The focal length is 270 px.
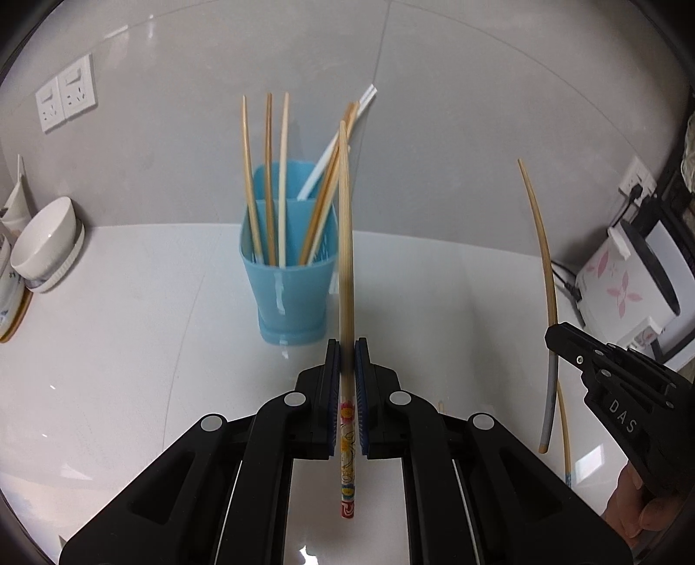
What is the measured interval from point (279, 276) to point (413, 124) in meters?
0.245

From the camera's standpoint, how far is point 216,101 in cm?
23.5

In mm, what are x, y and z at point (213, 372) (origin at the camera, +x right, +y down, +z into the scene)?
(-142, 94, 257)

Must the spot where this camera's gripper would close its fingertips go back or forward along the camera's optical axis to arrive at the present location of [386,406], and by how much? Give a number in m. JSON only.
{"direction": "back", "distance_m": 0.054}

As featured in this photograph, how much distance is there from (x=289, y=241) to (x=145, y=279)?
0.241 meters

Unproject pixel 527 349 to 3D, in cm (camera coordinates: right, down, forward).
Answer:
(27.7, 9.6, 32.7)

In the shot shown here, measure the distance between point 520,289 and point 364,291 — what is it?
287 millimetres

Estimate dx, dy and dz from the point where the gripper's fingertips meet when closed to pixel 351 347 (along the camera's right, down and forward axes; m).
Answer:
(0.004, -0.005, -0.004)

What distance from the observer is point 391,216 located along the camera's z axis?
39.4 cm

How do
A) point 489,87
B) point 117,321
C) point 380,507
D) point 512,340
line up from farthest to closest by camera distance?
point 512,340
point 117,321
point 489,87
point 380,507

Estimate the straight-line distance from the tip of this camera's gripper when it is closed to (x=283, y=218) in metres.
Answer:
0.161

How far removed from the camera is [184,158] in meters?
0.291

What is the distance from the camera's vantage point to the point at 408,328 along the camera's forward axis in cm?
32.5

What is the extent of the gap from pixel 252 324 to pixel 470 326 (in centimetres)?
28.5

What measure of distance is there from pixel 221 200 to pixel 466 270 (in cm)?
39.8

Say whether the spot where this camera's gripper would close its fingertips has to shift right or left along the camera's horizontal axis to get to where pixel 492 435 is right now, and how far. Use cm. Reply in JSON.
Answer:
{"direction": "right", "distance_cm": 4.2}

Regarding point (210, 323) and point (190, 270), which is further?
point (190, 270)

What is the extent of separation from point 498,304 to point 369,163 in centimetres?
28.6

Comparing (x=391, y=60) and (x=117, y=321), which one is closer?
(x=391, y=60)

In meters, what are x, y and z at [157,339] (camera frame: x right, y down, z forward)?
(-0.228, 0.066, 0.264)

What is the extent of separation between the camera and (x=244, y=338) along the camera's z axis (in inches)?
11.30

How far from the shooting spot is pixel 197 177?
0.319 metres

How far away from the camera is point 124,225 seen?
1.195 feet

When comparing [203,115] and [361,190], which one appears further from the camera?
[361,190]

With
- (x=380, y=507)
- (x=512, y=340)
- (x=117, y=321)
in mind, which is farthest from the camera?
(x=512, y=340)

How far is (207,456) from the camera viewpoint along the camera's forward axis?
0.052m

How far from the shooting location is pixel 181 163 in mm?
296
